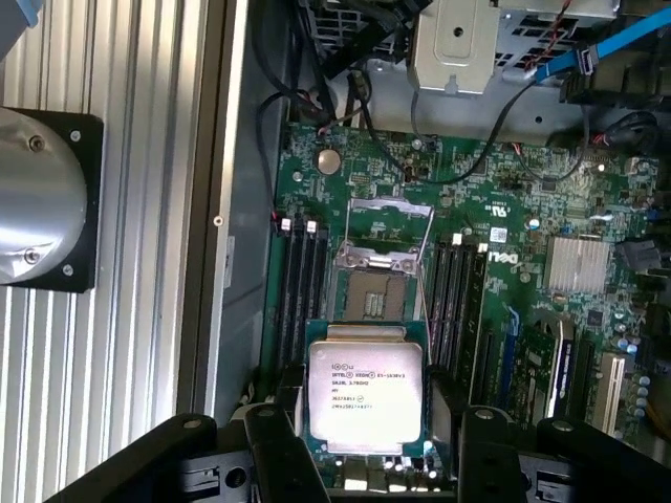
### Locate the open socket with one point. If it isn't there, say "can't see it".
[383, 292]

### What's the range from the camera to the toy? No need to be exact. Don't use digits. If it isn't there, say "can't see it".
can't see it

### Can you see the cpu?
Yes.

